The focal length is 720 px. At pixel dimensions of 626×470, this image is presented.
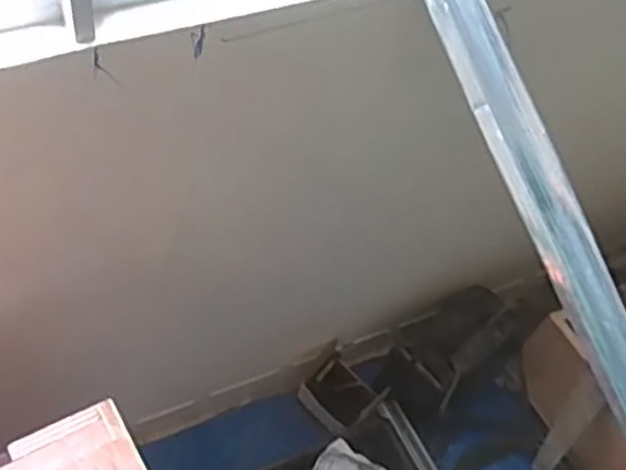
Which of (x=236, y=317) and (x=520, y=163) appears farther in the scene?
(x=236, y=317)

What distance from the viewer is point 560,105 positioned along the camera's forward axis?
1825 millimetres

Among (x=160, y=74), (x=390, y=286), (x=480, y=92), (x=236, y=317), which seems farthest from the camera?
(x=390, y=286)

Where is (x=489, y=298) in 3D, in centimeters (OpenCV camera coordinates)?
(33.3, 12.3, 142.9)

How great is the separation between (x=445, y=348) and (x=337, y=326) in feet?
0.704

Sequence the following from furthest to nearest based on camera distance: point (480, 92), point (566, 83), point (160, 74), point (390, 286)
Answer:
1. point (566, 83)
2. point (390, 286)
3. point (160, 74)
4. point (480, 92)

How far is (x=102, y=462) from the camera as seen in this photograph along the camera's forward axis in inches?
27.96

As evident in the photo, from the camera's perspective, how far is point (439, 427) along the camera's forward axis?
1509 mm

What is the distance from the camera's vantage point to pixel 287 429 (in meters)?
1.527

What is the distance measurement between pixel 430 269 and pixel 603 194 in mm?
580

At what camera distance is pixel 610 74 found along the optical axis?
1.759m

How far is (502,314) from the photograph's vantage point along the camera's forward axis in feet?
4.777

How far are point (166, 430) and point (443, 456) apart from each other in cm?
56.1

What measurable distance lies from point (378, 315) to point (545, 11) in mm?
797

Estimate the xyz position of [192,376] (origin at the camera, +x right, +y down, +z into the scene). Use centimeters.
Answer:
(-23.1, 27.2, 136.7)

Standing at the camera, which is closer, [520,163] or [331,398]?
[520,163]

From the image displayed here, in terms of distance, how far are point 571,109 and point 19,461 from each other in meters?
1.535

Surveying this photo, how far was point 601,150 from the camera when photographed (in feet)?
6.011

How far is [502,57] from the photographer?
75.9cm

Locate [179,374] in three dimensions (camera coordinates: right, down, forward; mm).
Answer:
(-253, 264, 1345)

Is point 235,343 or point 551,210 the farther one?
point 235,343

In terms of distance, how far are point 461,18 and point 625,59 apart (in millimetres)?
1127

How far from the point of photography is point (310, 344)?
1.477 meters
